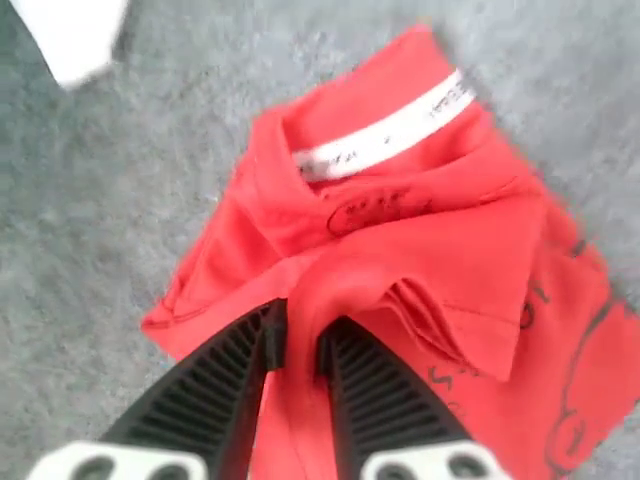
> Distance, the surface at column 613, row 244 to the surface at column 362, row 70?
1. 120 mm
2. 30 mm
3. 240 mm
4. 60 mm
1
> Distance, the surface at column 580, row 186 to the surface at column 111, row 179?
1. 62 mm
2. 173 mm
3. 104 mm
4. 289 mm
2
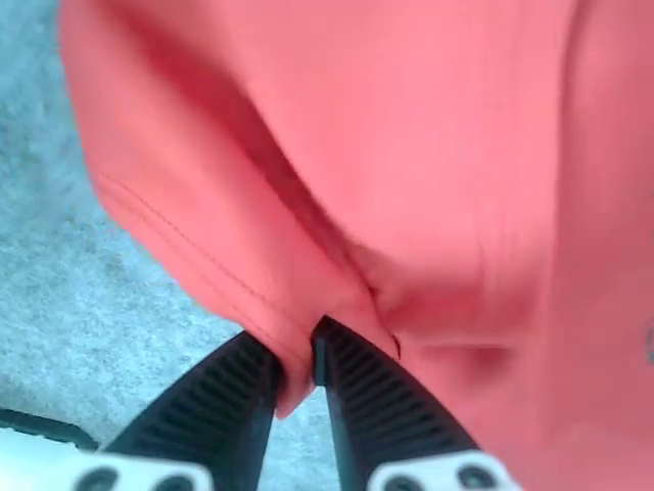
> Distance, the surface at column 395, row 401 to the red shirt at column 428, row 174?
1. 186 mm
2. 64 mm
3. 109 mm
2
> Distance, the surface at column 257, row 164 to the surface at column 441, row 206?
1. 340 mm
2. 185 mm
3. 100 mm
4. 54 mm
4
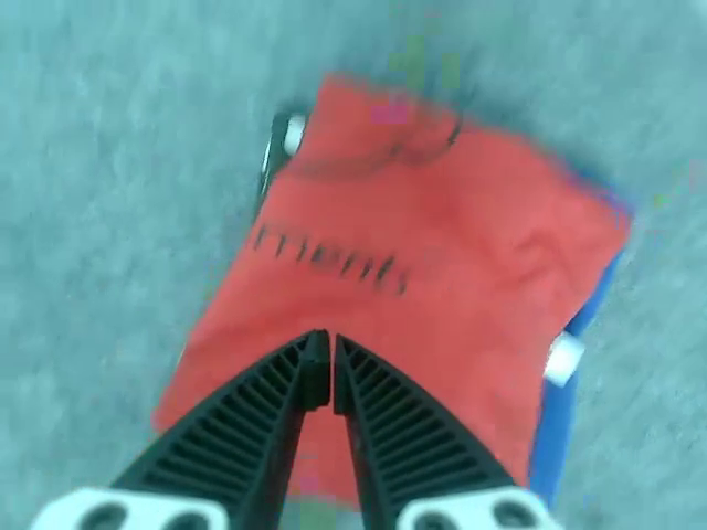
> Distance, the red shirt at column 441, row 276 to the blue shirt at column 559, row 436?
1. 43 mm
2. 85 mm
2
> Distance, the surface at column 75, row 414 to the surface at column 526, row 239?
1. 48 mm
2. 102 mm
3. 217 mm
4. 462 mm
3
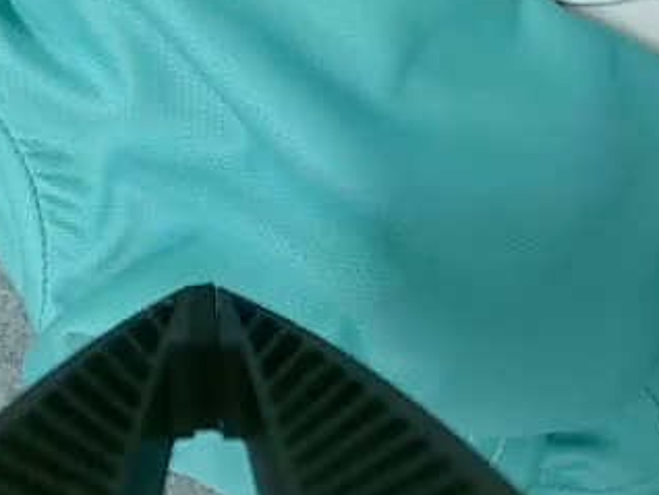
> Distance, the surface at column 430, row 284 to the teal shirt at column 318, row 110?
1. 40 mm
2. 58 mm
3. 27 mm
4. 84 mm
1
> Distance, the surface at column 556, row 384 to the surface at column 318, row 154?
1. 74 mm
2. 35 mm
1
